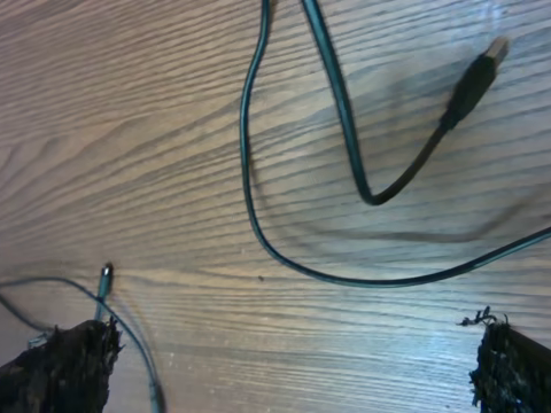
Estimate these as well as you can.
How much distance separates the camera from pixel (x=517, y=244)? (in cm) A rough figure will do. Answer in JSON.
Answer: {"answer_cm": 20}
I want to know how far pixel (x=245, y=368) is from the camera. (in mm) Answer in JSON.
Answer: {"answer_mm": 311}
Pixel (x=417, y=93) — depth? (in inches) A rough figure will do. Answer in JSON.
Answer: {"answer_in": 8}
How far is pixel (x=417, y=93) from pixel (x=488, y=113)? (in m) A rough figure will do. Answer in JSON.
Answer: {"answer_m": 0.04}
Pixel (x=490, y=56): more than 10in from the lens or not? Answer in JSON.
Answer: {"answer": false}
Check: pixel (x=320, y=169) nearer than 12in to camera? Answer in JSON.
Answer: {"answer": true}
